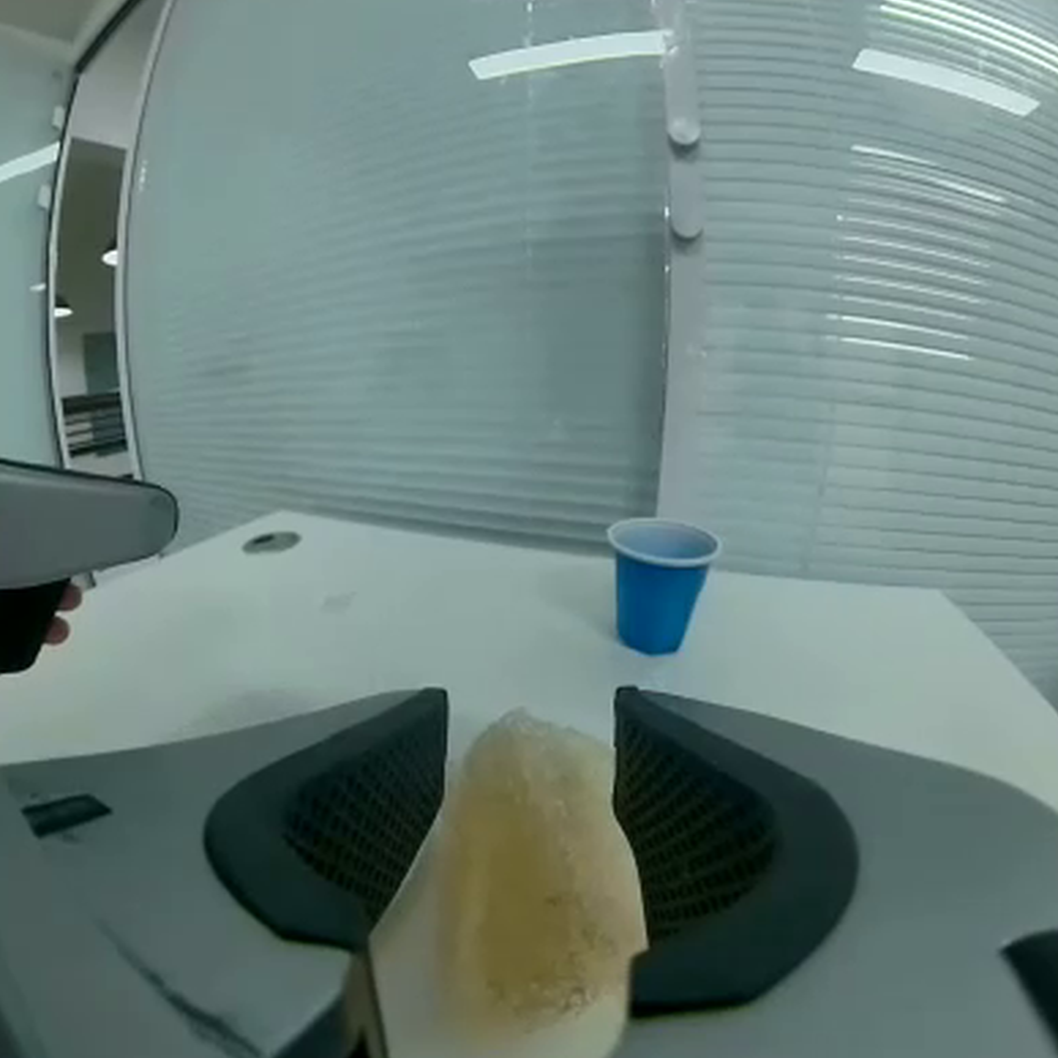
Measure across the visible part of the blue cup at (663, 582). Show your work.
True size: about 9.0 cm
Edges: (663, 519), (663, 653)
Size in pixels = 653 - 519 = 134 px
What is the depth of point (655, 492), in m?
0.422
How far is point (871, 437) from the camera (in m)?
0.353
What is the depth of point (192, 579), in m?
0.325
